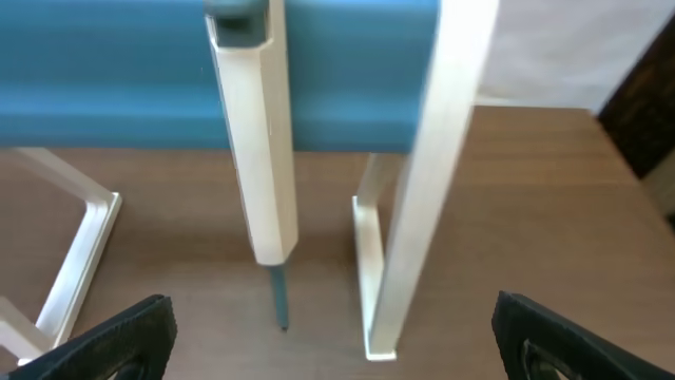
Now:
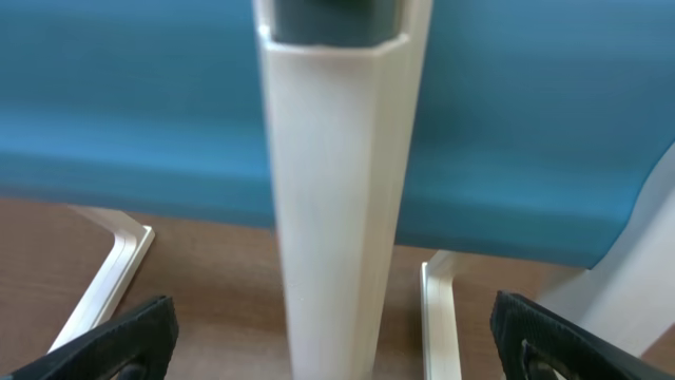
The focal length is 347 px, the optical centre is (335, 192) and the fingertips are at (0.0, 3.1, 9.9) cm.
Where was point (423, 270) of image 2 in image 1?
[354, 202]
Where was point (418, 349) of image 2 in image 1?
[354, 261]
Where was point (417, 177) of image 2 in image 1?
[301, 106]
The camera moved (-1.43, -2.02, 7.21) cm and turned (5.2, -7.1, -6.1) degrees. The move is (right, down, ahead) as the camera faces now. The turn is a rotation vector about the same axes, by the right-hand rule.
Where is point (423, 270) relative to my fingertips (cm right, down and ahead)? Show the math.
In image 1: (354, 202)
Lens distortion: small
With the camera's turn undone = (354, 202) rotated by (-5.2, 7.1, 6.1) degrees = (395, 238)
Parallax in y = 238 − 270 = -32 px
Pixels from centre = 238 − 192 = 46 px
Depth = (focal length × move down − pixels from centre × move ahead) / parallax = (347 × (-2.02) − 46 × 7.21) / (-32) = (-700.94 − 331.66) / (-32) = -1032.6 / (-32) = 32.3 cm
Right of the camera = (x − centre x) × depth / focal length = (423 − 335) × 32.3 / 347 = 8.2 cm
Down from the camera = (y − centre y) × depth / focal length = (270 − 192) × 32.3 / 347 = 7.3 cm
From the fingertips = (right, down, depth) − fingertips = (8.2, 7.3, 32.3) − (0.0, 3.1, 9.9) = (8.2, 4.2, 22.4) cm
Between the fingers? no
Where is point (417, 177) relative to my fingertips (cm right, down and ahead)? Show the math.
In image 1: (301, 106)
Lens distortion: small
With the camera's turn undone = (301, 106) rotated by (-5.2, 7.1, 6.1) degrees = (352, 138)
Parallax in x = 352 − 417 = -65 px
Pixels from centre = 352 − 335 = 17 px
Depth = (focal length × move right − pixels from centre × move ahead) / parallax = (347 × (-1.43) − 17 × 7.21) / (-65) = (-496.21 − 122.57) / (-65) = -618.78 / (-65) = 9.5 cm
Right of the camera = (x − centre x) × depth / focal length = (417 − 335) × 9.5 / 347 = 2.2 cm
Down from the camera = (y − centre y) × depth / focal length = (177 − 192) × 9.5 / 347 = -0.4 cm
From the fingertips = (right, down, depth) − fingertips = (2.2, -0.4, 9.5) − (0.0, 3.1, 9.9) = (2.2, -3.5, -0.4) cm
Between the fingers? no
